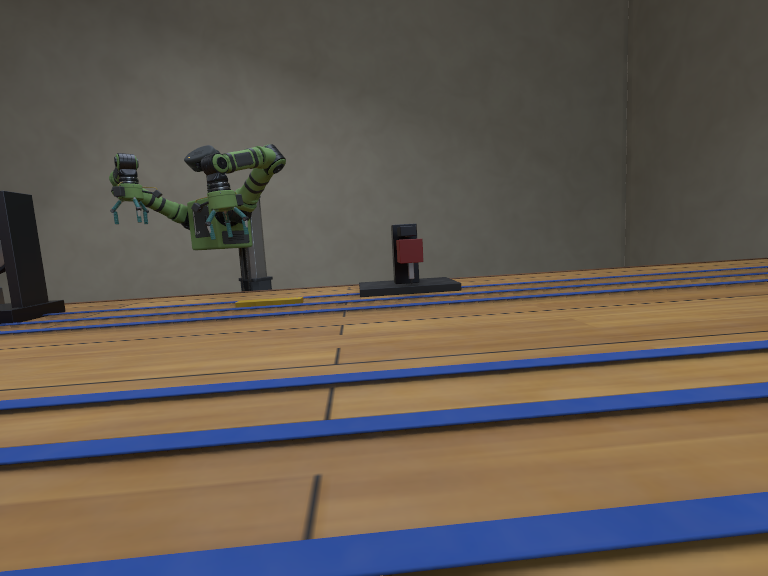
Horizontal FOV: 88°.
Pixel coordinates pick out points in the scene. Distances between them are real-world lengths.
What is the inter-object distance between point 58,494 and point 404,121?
16.358ft

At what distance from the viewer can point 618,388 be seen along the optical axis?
420 millimetres

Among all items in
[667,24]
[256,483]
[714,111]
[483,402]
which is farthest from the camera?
[667,24]

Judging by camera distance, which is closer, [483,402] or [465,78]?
[483,402]

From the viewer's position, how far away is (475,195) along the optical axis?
16.147 feet

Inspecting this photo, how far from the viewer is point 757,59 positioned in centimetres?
333.5

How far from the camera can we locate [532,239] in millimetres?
5035

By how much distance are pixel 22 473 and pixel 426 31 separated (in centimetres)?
543.2

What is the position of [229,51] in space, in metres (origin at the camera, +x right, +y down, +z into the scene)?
(-1.768, -2.706, 4.539)

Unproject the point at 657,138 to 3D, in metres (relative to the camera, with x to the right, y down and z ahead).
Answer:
(3.084, -1.686, 4.473)

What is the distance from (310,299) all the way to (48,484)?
0.954 metres

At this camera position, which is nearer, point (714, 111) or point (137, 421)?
point (137, 421)

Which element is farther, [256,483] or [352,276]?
[352,276]

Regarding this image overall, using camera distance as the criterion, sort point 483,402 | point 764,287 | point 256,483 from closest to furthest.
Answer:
1. point 256,483
2. point 483,402
3. point 764,287

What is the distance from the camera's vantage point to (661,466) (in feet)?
0.919

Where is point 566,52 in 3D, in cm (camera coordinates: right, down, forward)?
(220.9, -285.1, 480.2)

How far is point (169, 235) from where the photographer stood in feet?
15.492

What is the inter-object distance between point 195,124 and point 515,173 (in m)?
3.862

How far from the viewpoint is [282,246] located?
482.8cm

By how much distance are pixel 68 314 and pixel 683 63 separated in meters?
5.486

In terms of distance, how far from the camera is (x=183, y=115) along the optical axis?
4582mm

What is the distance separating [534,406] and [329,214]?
15.204 feet

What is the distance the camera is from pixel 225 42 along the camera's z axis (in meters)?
4.526
